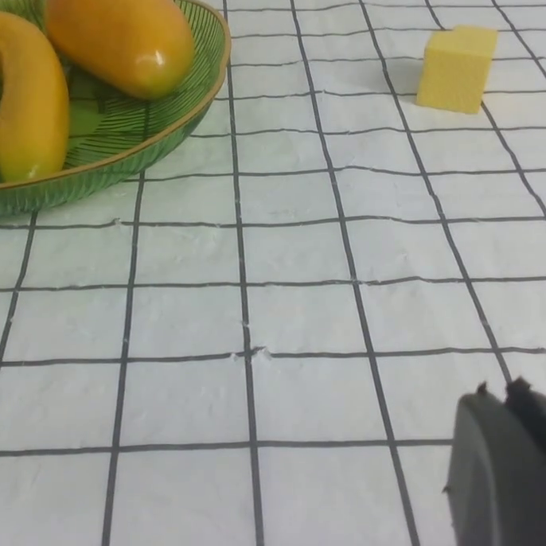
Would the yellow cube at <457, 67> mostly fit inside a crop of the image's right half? yes
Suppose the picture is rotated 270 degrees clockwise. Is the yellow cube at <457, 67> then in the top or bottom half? top
